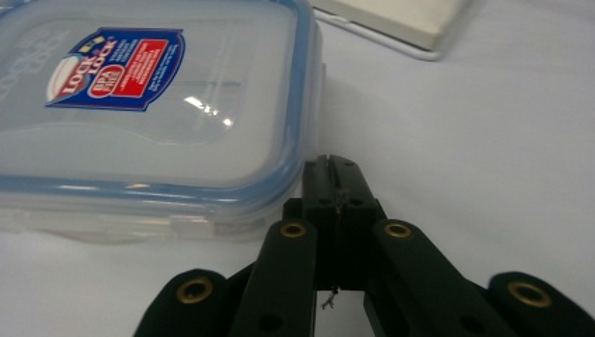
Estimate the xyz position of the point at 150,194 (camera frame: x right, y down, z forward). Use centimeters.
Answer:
(-4.6, 0.8, 9.5)

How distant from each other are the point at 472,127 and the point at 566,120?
44 millimetres

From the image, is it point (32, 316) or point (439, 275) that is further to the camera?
point (32, 316)

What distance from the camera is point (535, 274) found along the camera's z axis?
106mm

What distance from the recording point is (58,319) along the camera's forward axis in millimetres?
106

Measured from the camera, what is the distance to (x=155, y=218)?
97 millimetres

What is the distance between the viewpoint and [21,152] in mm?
129

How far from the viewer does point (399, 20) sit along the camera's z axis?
0.525 ft

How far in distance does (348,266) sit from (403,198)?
0.056 metres

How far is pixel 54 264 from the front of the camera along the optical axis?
11.5 centimetres

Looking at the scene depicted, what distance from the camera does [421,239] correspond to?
68 mm

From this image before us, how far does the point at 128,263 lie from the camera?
107 millimetres

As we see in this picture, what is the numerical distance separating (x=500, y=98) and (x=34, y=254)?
215 mm

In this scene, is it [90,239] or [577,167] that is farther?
[577,167]

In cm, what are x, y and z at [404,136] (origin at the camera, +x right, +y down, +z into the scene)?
(4.9, -1.4, 13.9)

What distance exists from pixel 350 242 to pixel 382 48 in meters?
0.132

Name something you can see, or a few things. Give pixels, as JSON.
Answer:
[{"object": "container", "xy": [142, 106]}]

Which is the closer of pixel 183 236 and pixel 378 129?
pixel 183 236
